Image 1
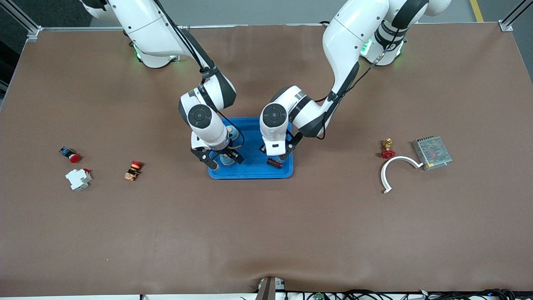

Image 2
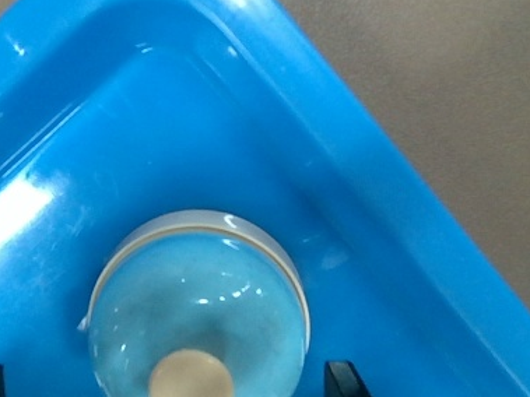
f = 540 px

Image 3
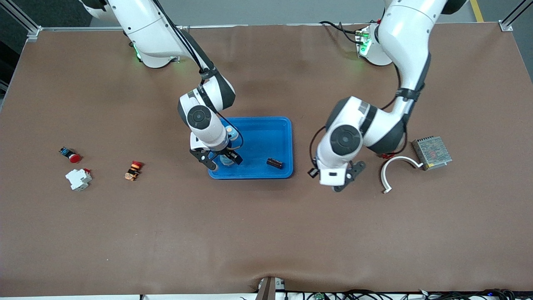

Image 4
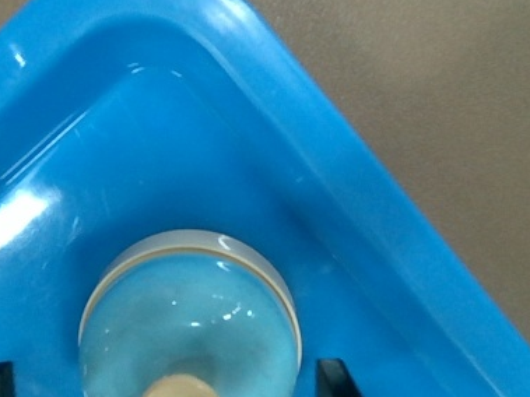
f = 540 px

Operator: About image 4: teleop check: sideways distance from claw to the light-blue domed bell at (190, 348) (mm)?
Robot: right: 8 millimeters
